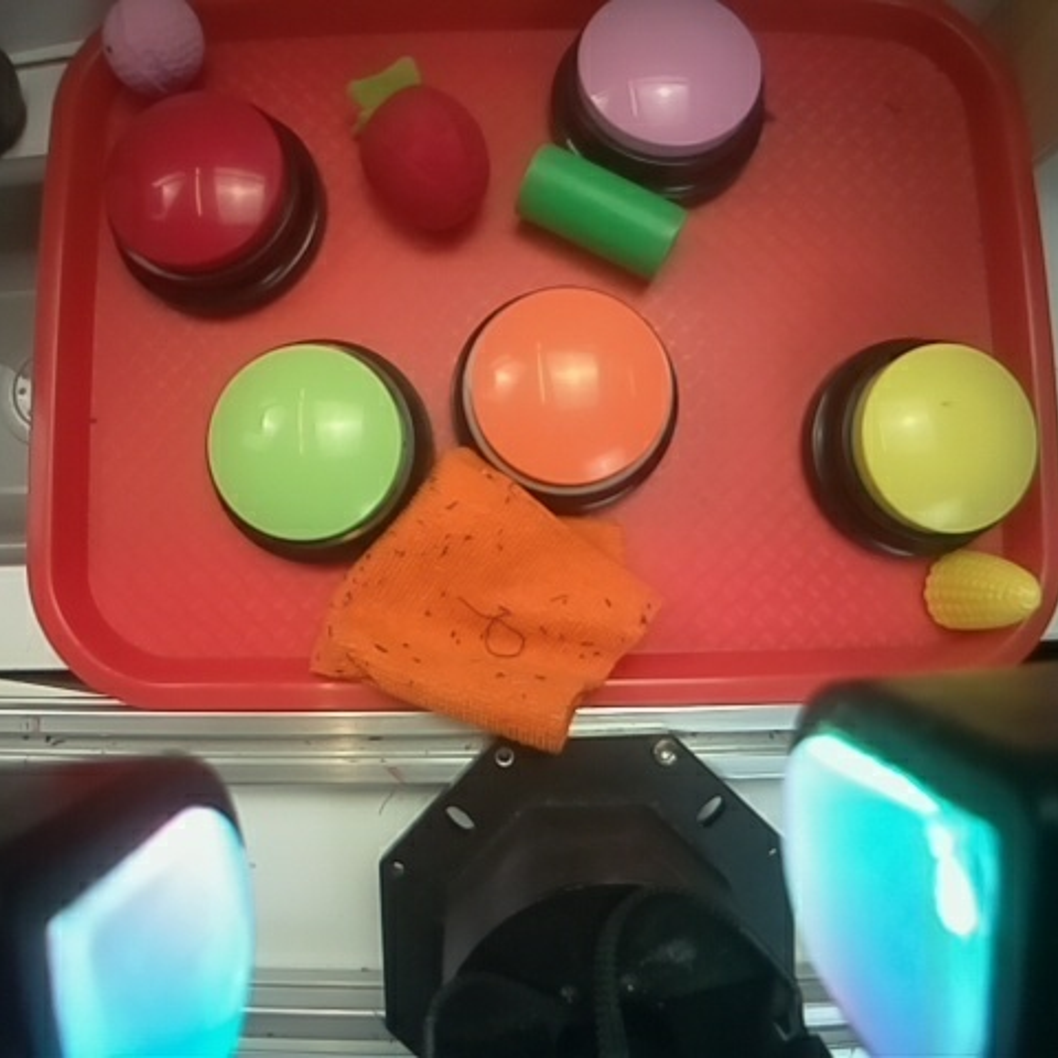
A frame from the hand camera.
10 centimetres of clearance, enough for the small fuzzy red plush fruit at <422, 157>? Yes
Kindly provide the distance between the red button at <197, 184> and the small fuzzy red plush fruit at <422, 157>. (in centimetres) About 8.4 centimetres.
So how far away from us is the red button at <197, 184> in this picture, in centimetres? Its depth is about 26.2 centimetres.
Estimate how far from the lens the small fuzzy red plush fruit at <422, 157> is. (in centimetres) It's about 26.4 centimetres away.
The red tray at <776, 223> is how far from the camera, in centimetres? Close to 30.1 centimetres.
